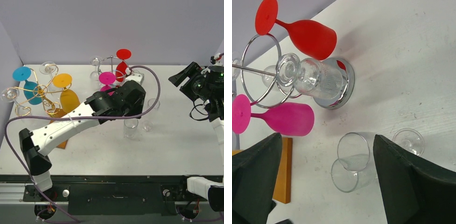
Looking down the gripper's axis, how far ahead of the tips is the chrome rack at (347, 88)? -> 30.6 centimeters
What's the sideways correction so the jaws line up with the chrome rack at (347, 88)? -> right 4.6 centimeters
